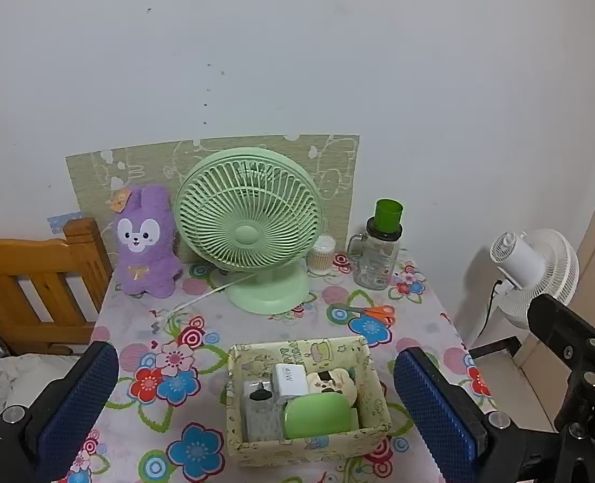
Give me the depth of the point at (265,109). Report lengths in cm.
58 centimeters
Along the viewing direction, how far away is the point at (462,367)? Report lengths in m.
0.53 meters
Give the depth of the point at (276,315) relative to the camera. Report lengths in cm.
62 centimeters
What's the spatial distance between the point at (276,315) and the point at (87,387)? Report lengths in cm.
55 centimeters
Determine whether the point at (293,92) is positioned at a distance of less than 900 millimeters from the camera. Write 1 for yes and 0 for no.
1
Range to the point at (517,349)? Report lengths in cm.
133 centimeters
